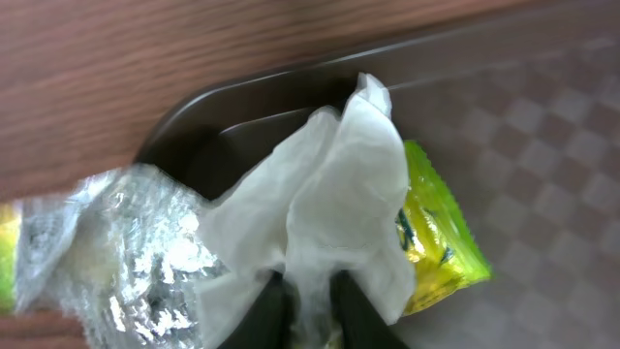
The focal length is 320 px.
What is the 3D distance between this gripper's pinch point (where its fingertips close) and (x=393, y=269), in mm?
26

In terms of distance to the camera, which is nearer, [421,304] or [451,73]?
[421,304]

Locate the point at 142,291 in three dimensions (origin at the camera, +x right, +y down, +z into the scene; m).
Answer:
(-0.056, 0.038, 0.103)

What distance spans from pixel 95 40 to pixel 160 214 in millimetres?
108

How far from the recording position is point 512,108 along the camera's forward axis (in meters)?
0.127

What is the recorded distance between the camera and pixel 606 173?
0.119m

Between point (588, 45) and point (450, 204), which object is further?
point (588, 45)

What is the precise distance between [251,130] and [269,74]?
0.084 ft

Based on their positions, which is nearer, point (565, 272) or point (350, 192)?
point (350, 192)

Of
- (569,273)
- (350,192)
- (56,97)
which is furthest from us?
(56,97)

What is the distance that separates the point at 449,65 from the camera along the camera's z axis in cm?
13.2

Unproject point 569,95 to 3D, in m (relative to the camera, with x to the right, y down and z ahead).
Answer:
(0.103, -0.032, 0.125)

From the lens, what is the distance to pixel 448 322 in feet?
0.380

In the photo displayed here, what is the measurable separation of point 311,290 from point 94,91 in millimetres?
143

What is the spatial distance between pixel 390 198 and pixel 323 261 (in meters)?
0.026

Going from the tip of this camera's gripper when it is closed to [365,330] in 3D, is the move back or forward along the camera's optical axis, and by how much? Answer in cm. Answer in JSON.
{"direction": "back", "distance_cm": 3.6}

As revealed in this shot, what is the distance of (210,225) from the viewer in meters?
0.097

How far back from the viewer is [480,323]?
115 millimetres

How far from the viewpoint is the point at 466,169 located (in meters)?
0.125

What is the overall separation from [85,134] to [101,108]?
14 millimetres

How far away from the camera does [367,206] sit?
88 mm

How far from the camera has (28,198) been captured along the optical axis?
14.3 centimetres

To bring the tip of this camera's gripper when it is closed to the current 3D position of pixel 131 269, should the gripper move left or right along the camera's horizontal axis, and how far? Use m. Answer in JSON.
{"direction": "left", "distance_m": 0.060}

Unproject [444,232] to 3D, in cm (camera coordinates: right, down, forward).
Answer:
(4.2, 1.8, 10.1)

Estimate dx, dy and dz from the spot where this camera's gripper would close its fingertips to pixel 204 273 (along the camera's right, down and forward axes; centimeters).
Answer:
(-3.3, -0.3, 0.4)

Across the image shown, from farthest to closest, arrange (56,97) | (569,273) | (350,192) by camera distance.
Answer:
(56,97) → (569,273) → (350,192)

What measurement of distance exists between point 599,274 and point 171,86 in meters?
0.189
